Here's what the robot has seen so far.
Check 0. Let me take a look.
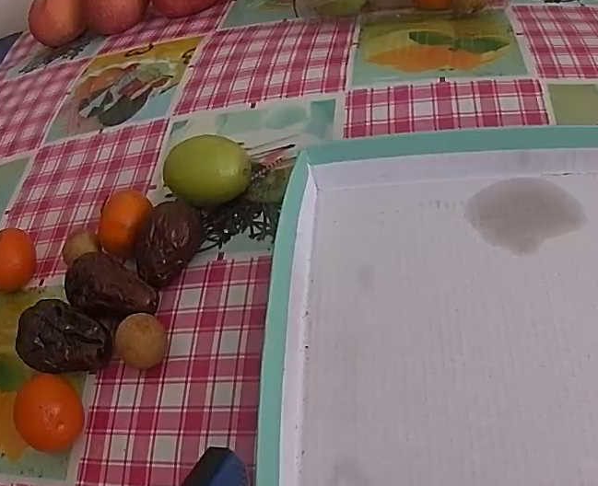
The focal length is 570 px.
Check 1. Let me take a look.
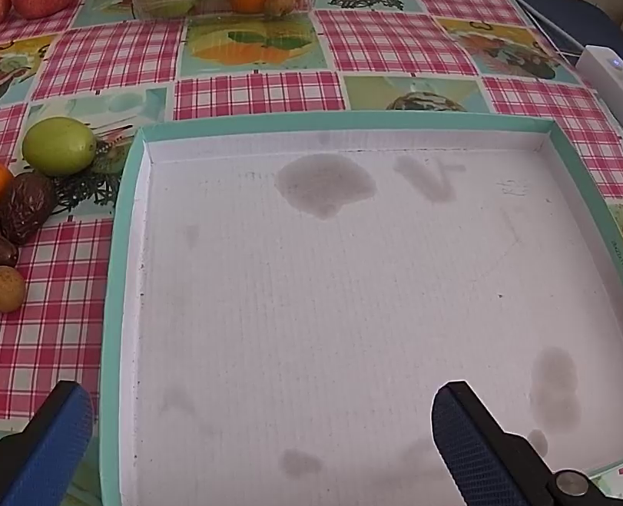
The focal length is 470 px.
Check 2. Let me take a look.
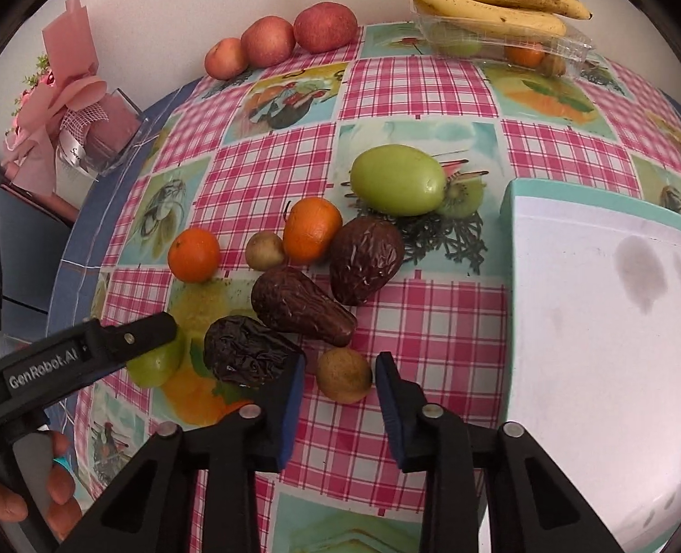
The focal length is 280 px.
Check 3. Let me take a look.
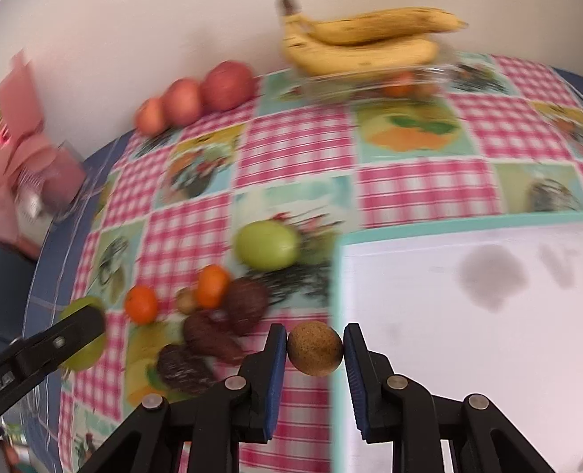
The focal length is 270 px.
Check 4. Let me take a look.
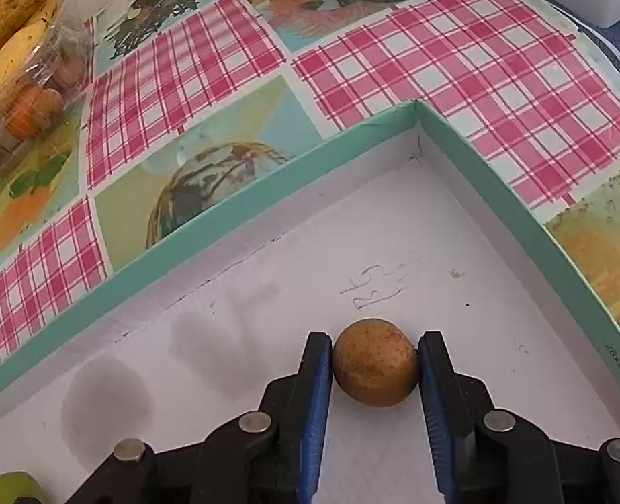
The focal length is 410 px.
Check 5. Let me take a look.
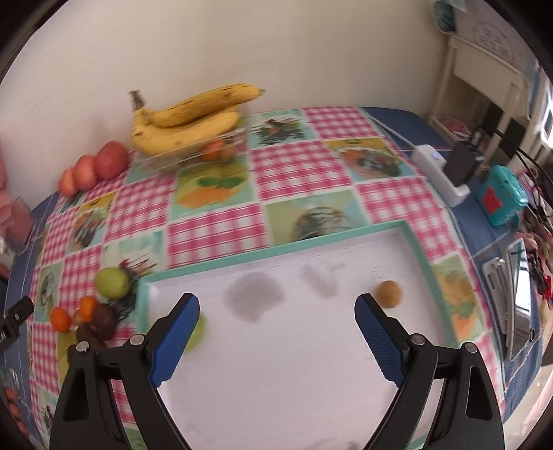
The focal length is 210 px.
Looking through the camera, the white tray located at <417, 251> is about seven inches away.
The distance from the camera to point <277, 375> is six inches.
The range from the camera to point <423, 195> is ten inches.
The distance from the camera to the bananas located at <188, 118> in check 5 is eleven inches.
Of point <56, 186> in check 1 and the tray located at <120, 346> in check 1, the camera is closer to the tray located at <120, 346> in check 1.
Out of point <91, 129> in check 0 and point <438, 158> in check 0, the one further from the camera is point <91, 129> in check 0.
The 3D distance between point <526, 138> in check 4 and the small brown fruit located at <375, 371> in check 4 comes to four inches.
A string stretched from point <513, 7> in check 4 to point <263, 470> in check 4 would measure nine inches.
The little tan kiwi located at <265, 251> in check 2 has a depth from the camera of six inches.
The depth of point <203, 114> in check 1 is thirteen inches.
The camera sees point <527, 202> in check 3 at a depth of seven inches.
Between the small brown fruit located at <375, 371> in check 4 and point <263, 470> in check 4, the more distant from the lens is the small brown fruit located at <375, 371> in check 4.
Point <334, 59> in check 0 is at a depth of fifteen inches.
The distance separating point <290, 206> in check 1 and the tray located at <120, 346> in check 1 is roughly five inches.
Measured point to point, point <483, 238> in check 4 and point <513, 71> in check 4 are three inches apart.
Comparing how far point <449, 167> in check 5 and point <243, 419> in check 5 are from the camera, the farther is point <449, 167> in check 5.
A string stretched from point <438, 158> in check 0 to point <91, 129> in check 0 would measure ten inches.
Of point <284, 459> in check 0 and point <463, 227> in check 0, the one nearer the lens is point <284, 459> in check 0.
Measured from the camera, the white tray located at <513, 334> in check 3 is five inches away.
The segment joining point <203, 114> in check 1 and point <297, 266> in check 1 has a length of six inches.
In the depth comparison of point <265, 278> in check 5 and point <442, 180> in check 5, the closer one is point <265, 278> in check 5.
